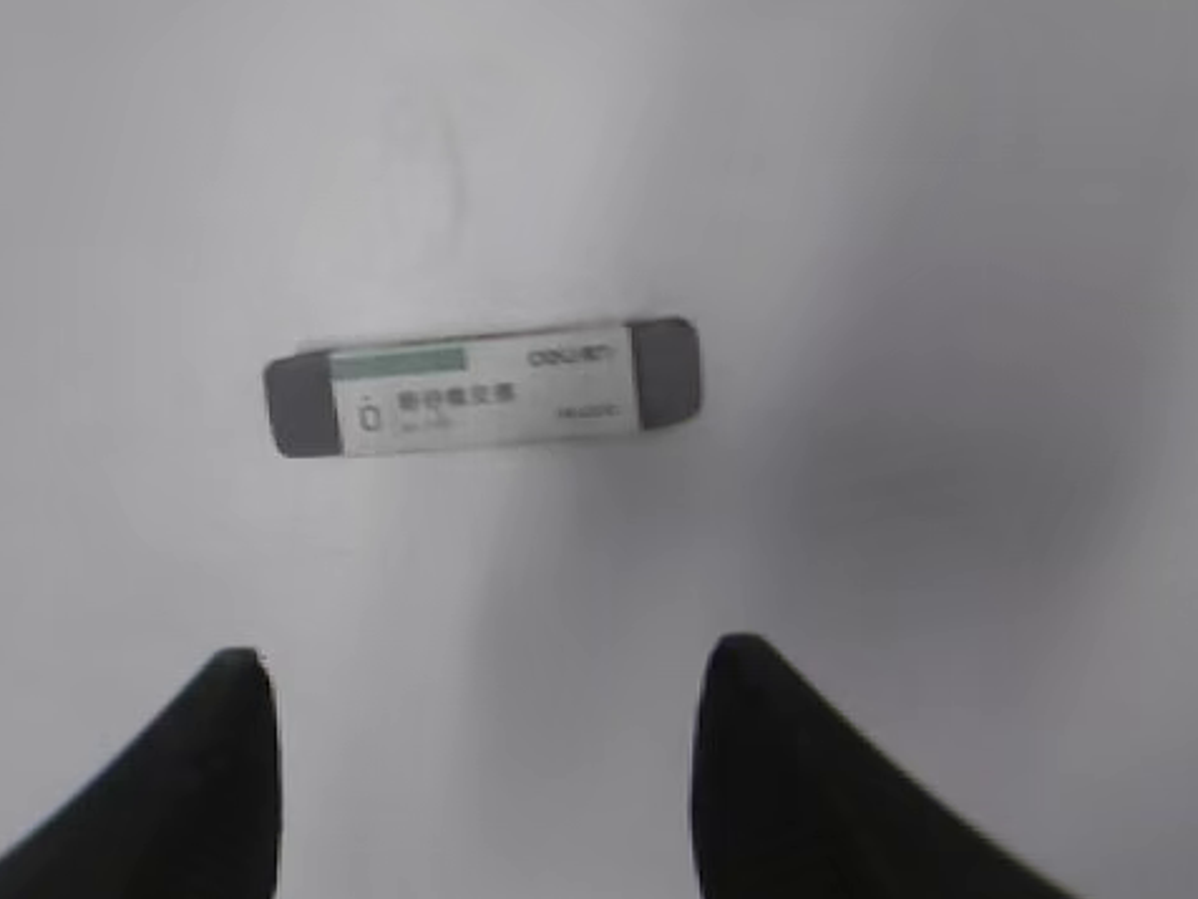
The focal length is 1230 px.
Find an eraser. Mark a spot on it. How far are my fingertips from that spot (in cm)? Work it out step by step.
Where the fingertips would meet: pixel (489, 742), depth ≈ 12.1 cm
Eraser: pixel (592, 378), depth ≈ 17.8 cm
Forward = object depth − fingertip depth = 17.8 − 12.1 = 5.7 cm
Right of the fingertips ≈ 1.4 cm
Down from the fingertips ≈ -4.0 cm
Straight-line distance = √(forward² + right² + down²) = √(5.7² + 1.4² + (-4.0)²) = 7.1 cm
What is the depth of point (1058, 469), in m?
0.176
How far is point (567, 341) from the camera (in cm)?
17.6
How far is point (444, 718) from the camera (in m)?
0.196
